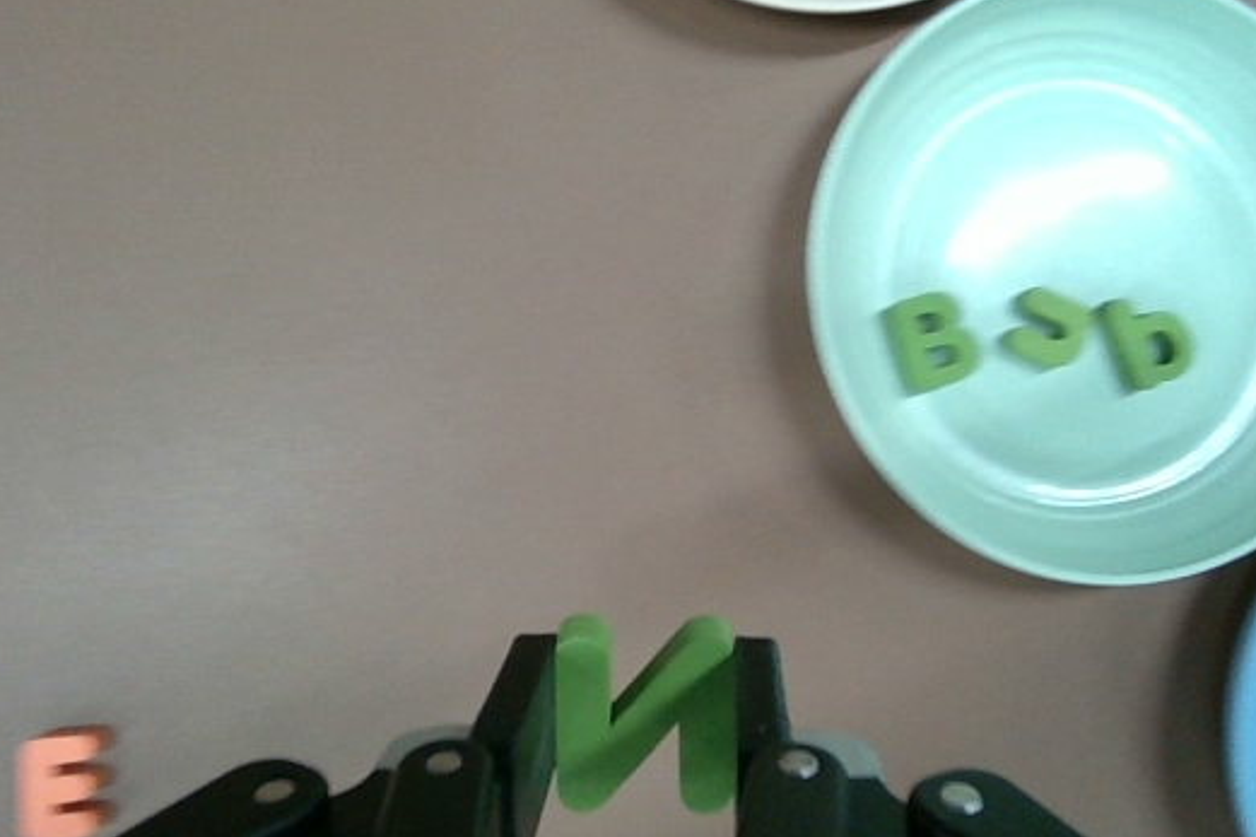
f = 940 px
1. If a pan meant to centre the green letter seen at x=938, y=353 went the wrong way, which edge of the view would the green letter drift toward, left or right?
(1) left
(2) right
2
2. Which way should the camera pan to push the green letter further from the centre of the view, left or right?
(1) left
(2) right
1
